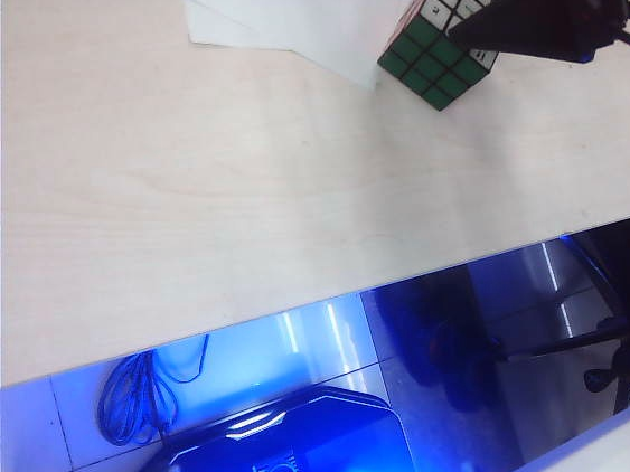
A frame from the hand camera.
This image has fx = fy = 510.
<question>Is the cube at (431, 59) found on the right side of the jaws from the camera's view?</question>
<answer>Yes.</answer>
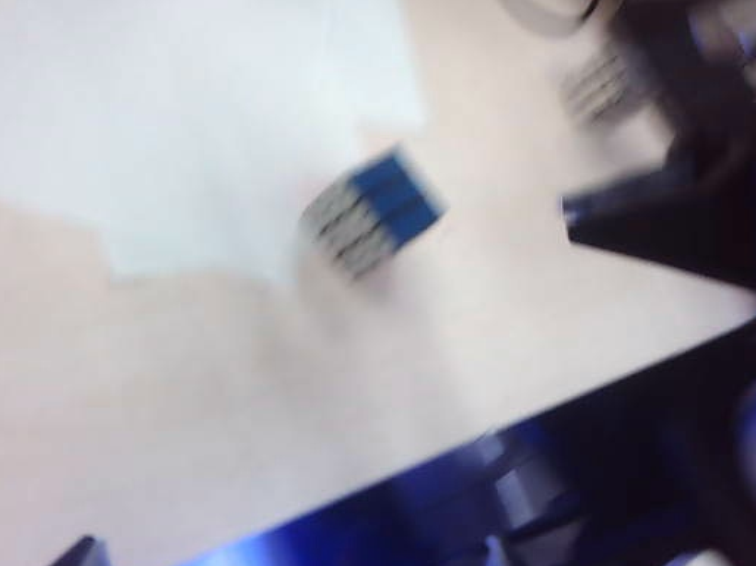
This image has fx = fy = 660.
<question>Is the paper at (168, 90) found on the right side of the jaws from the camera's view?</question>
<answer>No.</answer>
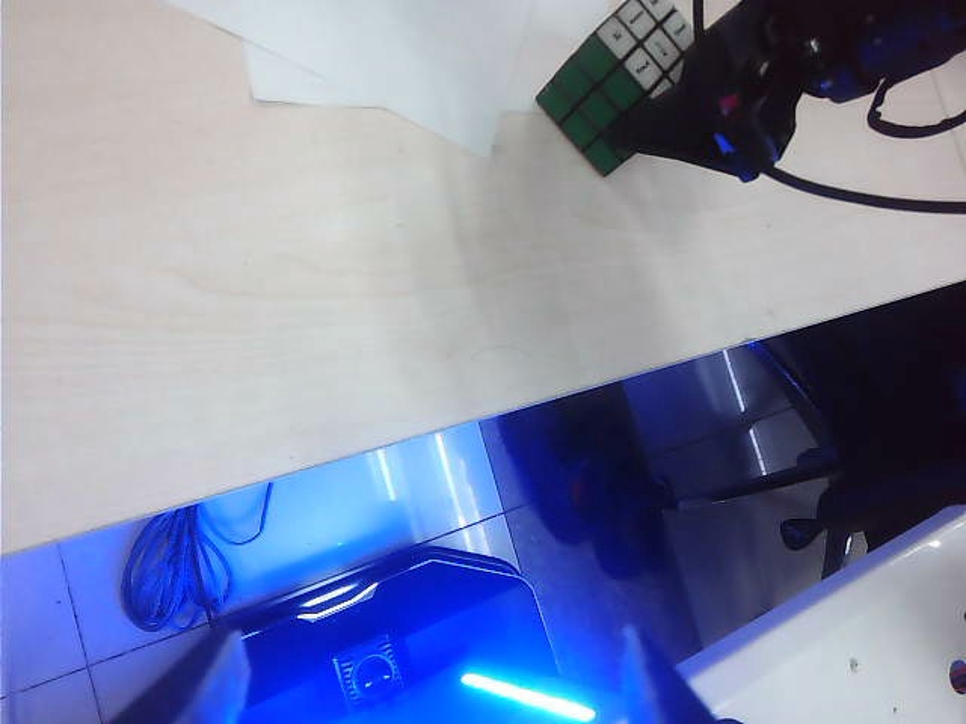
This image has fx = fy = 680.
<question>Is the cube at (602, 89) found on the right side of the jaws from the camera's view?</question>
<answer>Yes.</answer>
